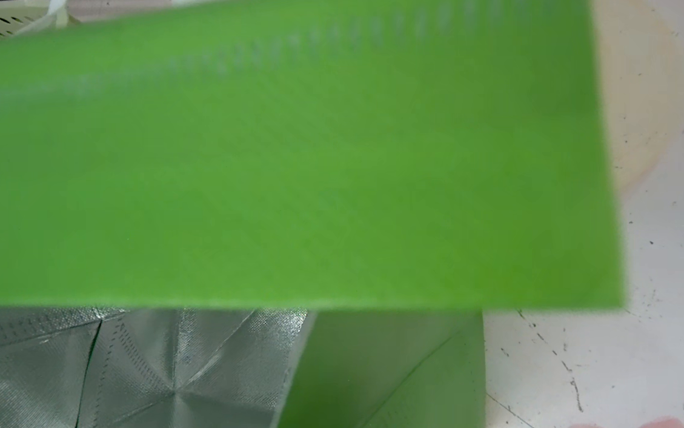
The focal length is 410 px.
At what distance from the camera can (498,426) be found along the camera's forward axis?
0.251 meters

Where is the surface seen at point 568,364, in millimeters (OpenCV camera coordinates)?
(144, 89, 243)

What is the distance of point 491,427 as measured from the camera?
0.826 feet

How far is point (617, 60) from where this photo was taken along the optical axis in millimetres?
263

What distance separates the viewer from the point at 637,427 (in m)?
0.225

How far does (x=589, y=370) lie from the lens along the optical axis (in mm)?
239

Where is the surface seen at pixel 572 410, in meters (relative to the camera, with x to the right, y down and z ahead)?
(0.144, 0.114, 0.238)

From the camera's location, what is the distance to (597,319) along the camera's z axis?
0.793ft

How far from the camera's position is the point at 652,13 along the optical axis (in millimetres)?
261

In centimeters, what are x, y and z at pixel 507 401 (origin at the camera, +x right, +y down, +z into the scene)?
(10.8, 11.4, 25.2)

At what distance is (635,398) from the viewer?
22.8cm

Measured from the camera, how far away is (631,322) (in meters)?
0.235
